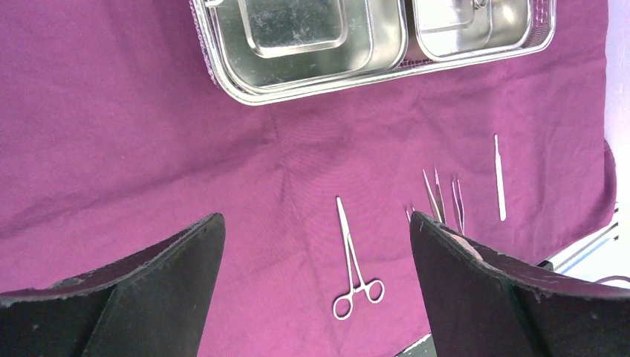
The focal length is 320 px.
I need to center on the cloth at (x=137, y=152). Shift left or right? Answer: left
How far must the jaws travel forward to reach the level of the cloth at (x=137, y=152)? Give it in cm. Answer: 9.3
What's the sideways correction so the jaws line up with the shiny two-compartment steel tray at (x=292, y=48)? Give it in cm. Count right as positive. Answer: -2.1
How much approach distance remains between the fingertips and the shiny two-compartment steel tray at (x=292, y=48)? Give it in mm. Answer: 183
